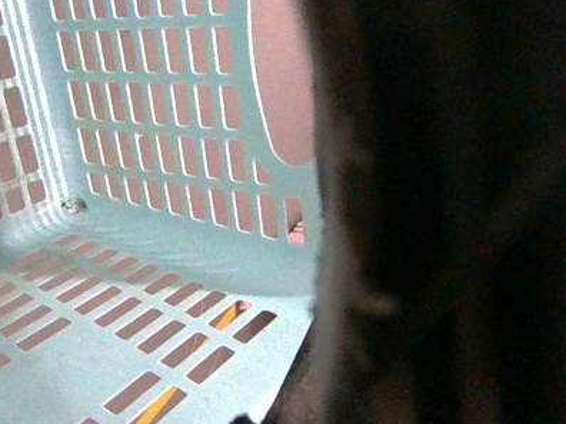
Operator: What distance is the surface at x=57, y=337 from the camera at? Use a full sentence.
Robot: From the viewpoint of this photo, the surface at x=57, y=337 is 27.3cm away.
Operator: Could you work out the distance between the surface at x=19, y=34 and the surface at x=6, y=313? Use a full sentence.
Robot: The distance separating the surface at x=19, y=34 and the surface at x=6, y=313 is roughly 15.1cm.
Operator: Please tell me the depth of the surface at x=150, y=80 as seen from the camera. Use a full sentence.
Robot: The surface at x=150, y=80 lies at roughly 29.9cm from the camera.
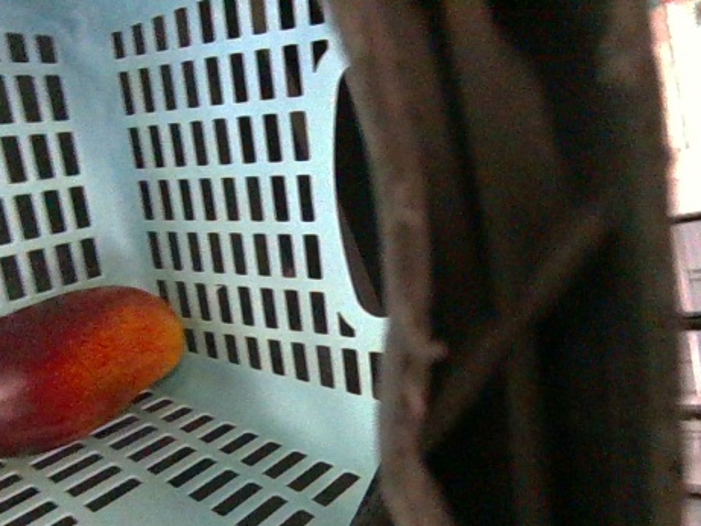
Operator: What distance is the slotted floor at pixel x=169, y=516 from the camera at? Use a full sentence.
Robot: From the viewpoint of this photo, the slotted floor at pixel x=169, y=516 is 25.0cm away.
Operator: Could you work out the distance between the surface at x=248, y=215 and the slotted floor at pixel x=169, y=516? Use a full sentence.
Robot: The distance separating the surface at x=248, y=215 and the slotted floor at pixel x=169, y=516 is roughly 13.8cm.
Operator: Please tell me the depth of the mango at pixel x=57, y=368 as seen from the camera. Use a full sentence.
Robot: The mango at pixel x=57, y=368 lies at roughly 28.3cm from the camera.
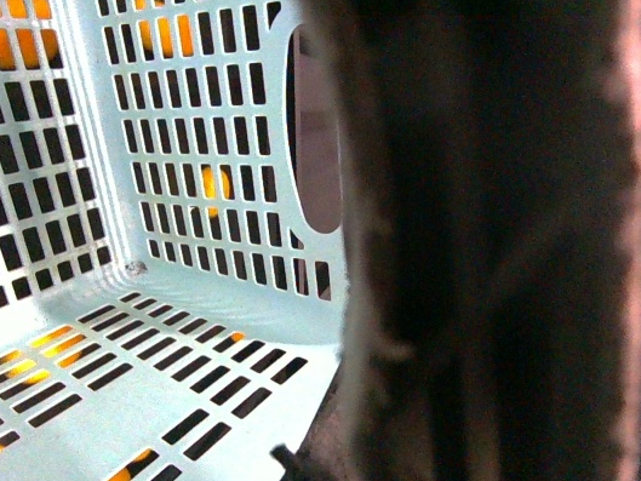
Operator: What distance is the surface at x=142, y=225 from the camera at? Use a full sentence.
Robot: From the viewpoint of this photo, the surface at x=142, y=225 is 35.2cm away.
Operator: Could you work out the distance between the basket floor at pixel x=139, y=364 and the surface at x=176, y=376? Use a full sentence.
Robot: The distance separating the basket floor at pixel x=139, y=364 and the surface at x=176, y=376 is roughly 2.7cm.
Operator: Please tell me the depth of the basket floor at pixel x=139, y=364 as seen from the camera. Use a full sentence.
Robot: The basket floor at pixel x=139, y=364 lies at roughly 27.6cm from the camera.
